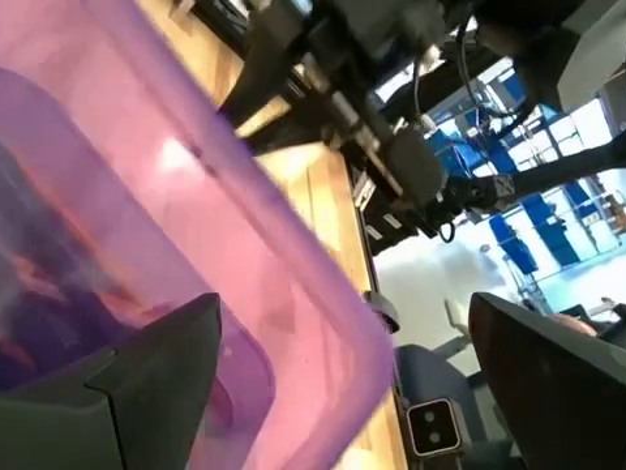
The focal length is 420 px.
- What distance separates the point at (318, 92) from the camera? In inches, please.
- Depth: 9 inches.
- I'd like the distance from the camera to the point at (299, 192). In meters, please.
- Somewhere near 0.48 meters.
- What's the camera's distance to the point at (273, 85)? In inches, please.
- 9 inches or so.
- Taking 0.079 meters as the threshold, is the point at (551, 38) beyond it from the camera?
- Yes.
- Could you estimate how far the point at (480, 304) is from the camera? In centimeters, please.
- 10 centimeters, roughly.
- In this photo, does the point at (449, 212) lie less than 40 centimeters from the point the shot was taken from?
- No.
